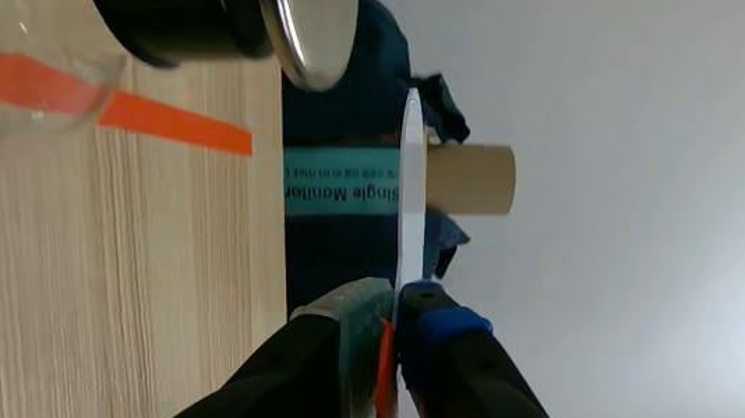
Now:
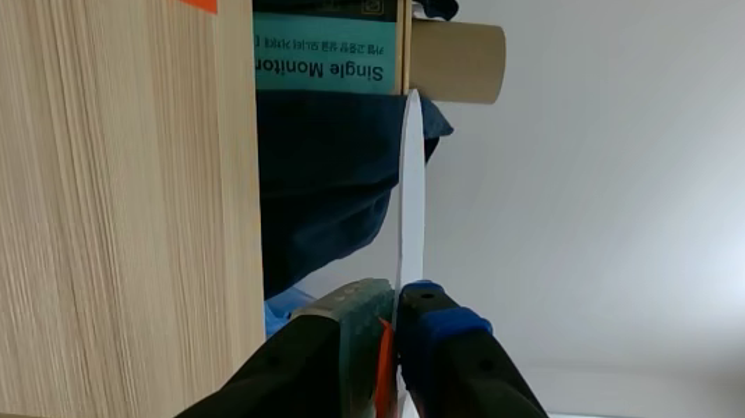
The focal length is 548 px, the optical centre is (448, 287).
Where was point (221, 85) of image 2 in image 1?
[253, 218]
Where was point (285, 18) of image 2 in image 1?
[313, 151]
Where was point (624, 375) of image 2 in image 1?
out of view
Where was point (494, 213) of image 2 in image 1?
[516, 309]
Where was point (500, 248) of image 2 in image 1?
[524, 343]
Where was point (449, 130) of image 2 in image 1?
[466, 239]
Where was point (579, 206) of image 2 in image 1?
[600, 299]
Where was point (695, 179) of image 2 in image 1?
[714, 268]
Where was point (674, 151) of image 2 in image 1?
[690, 242]
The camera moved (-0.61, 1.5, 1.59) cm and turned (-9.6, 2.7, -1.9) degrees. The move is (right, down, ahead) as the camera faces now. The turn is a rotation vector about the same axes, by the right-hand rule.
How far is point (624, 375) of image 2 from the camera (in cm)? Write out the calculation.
Same point in image 1: out of view, so can't triangulate
Depth by eye ~ 242.5 cm
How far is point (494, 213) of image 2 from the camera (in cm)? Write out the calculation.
Same point in image 1: (516, 309)
Lens distortion: small
With the camera's turn undone = (516, 309) rotated by (9.6, -2.7, 1.9) degrees = (491, 219)
Parallax in y = 219 - 213 = 6 px, too small to triangulate
Depth by eye ~ 151.4 cm
